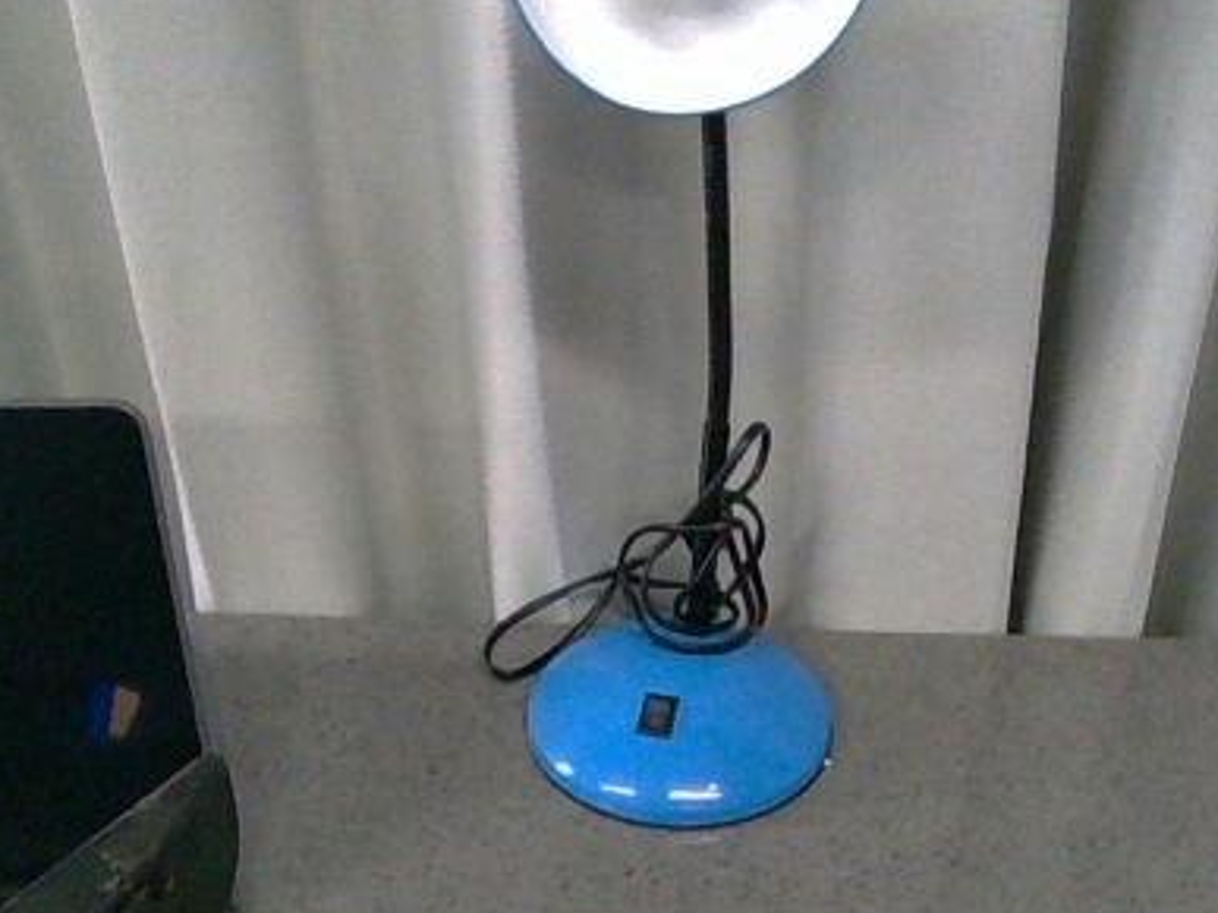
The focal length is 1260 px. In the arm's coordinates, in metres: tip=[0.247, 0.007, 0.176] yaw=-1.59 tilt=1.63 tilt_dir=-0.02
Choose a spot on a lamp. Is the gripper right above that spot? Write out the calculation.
Lamp: pixel (681, 722)
Where the gripper would land: below the picture
Gap right in the picture ≈ 0.009 m
Gap up in the picture ≈ 0.361 m
Picture right, in the arm's axes = (cos(yaw), sin(yaw)) = (cos(-1.59), sin(-1.59)) = (-0.019, -1.000)
Picture up, in the arm's axes = (-sin(yaw), cos(yaw)) = (1.000, -0.019)
Move = gap right × picture right + gap up × picture up = 0.009 × (-0.019, -1.000) + 0.361 × (1.000, -0.019) = (0.361, -0.016) m
New position = tip + move = (0.247, 0.007) + (0.361, -0.016) = (0.608, -0.009) m
Length of the move = √(0.361² + (-0.016)²) = 0.361 m
Lined up (within 0.02 m)? 0.361 ≥ 0.02, so no
